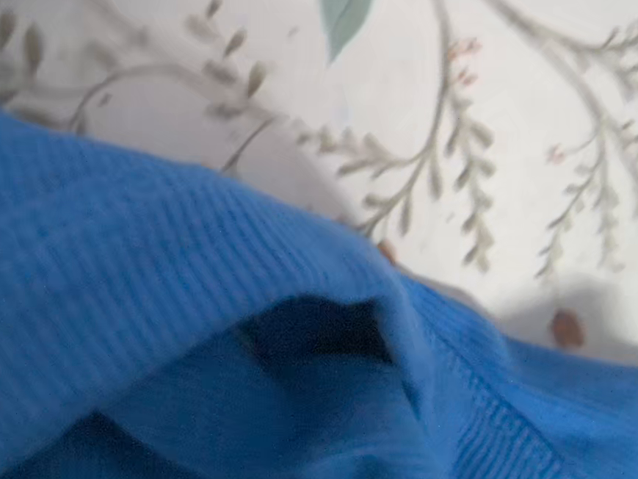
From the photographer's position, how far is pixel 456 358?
11.8 centimetres

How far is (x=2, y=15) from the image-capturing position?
7.4cm

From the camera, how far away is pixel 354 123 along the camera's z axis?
10.7 centimetres

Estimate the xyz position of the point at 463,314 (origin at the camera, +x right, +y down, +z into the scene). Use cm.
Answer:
(3.0, 1.5, 11.8)

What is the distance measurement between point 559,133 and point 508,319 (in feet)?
0.142

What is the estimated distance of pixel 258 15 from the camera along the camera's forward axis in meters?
0.095

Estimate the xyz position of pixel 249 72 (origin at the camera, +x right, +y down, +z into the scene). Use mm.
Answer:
(-14, -30, 95)

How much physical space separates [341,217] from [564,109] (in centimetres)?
6.3

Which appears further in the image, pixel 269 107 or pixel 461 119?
pixel 461 119

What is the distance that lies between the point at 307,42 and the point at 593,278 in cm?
9.3

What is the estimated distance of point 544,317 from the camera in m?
0.135

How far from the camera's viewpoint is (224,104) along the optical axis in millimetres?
93

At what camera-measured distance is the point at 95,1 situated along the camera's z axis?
0.264ft

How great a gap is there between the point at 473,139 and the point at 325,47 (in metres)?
0.041

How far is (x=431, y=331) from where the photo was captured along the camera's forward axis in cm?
11.5

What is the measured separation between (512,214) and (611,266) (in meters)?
0.034

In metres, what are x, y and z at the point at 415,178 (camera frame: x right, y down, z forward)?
(0.019, -0.012, 0.115)

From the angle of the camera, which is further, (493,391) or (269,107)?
(493,391)

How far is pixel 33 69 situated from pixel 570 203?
12.4cm

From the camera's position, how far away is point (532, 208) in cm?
13.1
